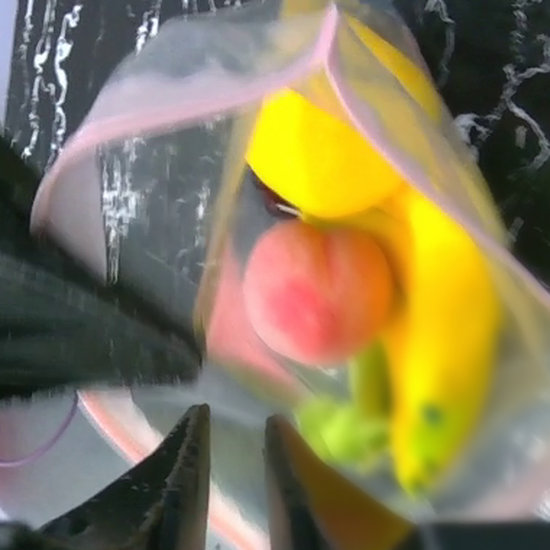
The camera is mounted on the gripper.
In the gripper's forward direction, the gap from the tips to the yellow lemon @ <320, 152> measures 12 centimeters.
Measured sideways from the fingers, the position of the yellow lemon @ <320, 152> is 3 centimeters right.
